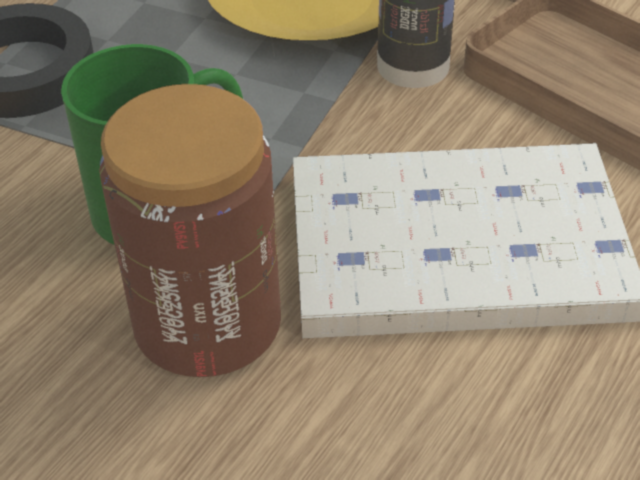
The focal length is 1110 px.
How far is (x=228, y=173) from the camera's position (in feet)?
1.770

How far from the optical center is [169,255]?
0.562 meters

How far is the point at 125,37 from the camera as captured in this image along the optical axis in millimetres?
872

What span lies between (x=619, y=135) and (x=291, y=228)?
0.233 m

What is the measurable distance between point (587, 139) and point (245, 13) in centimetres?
28.6

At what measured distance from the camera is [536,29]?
2.853ft

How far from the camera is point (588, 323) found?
0.664m

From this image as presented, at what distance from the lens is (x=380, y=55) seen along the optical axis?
0.826 meters

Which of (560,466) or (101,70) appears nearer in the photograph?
(560,466)

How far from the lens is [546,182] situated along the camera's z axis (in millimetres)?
723

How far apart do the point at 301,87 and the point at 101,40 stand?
6.68 inches

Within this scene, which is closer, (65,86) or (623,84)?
(65,86)

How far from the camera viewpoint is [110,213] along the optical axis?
571mm

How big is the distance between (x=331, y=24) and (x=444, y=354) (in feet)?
1.089

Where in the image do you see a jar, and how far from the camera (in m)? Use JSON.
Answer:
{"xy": [194, 227], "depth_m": 0.547}

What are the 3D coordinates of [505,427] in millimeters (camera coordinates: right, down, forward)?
(103, 104, 614)

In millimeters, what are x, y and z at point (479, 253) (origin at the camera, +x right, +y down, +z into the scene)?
(98, 8, 680)

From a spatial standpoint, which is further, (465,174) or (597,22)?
(597,22)
